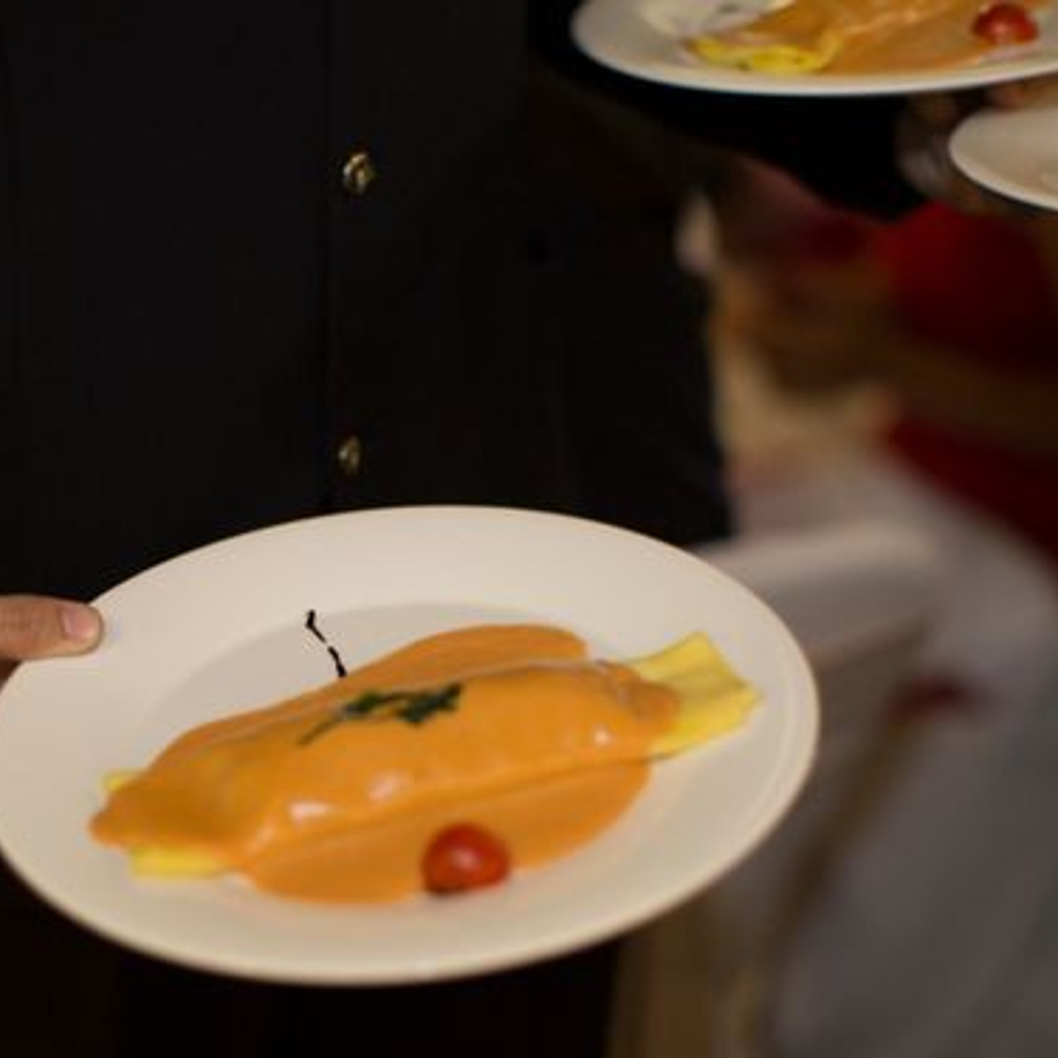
Give me the depth of the white plate near (373, 610). (Unit: centimetres)
Approx. 122.9 centimetres
How far away from the viewer does the green herb garnish sit (centimetres)?
Approx. 114.8 centimetres
What's the biggest dimension of the food on plate near (418, 763) (centimetres)?
Approx. 22.6 centimetres
Length of the straight line joining the food on plate near (418, 763) and the white plate near (373, 610) (centimetres)?
Approx. 12.0 centimetres
How long would the green herb garnish be if I held it up to a ruler (centimetres)?
Approx. 5.7 centimetres
